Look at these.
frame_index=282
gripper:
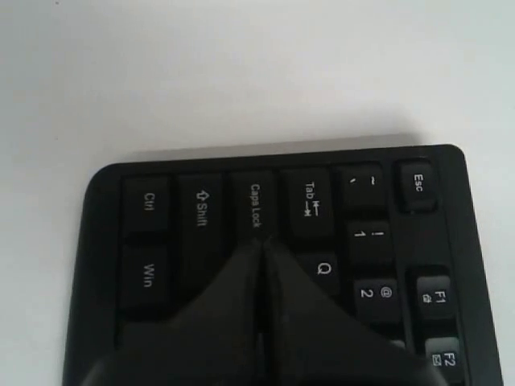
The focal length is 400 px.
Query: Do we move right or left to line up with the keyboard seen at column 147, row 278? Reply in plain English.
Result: Going by the photo, left.
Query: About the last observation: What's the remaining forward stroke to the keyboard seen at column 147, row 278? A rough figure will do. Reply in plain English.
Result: Estimated 12 millimeters.
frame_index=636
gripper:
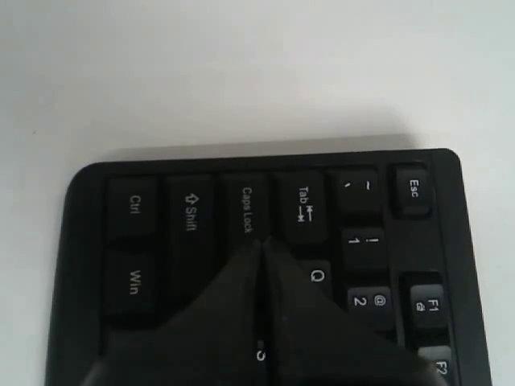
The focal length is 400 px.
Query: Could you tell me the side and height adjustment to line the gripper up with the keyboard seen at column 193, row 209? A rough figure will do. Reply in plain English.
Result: 22 millimeters left and 17 millimeters up, roughly.
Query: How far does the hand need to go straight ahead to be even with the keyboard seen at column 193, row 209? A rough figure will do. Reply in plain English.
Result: That'd be 19 millimeters.
